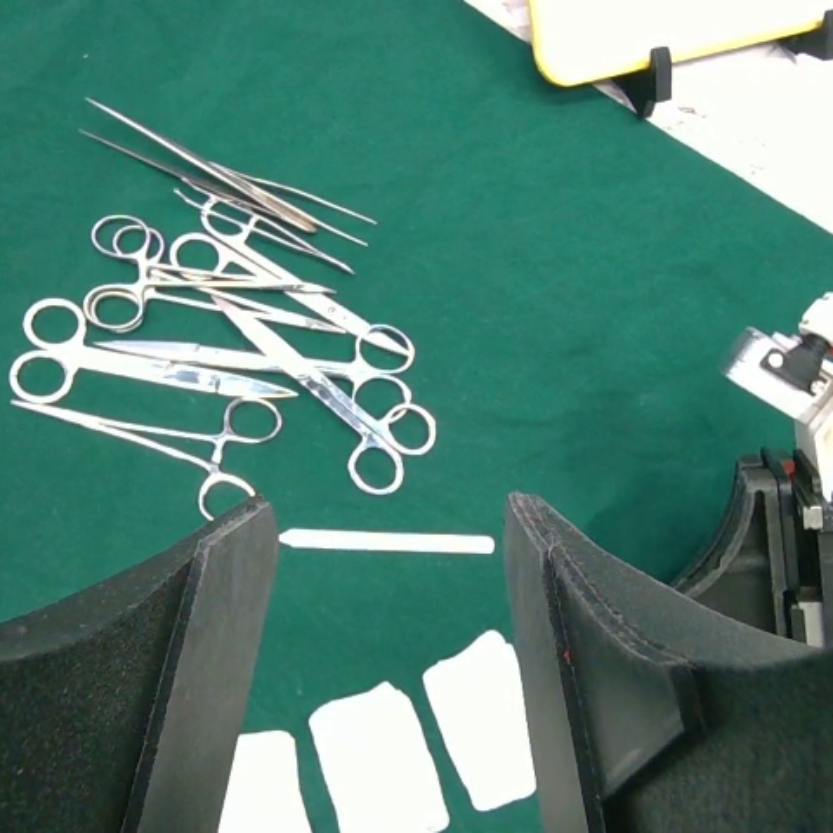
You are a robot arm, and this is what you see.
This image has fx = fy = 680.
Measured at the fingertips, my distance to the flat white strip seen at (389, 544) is 20.0 centimeters.
